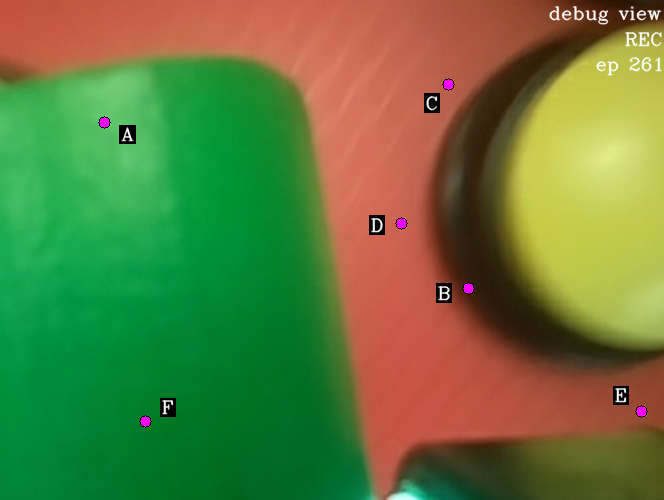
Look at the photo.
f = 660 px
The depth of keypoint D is 19 cm.
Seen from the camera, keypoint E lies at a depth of 20 cm.
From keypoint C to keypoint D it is 4 cm.
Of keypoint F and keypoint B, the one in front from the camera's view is keypoint F.
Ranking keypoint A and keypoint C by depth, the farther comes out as keypoint C.
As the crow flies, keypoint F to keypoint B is 15 cm.
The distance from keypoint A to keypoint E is 19 cm.
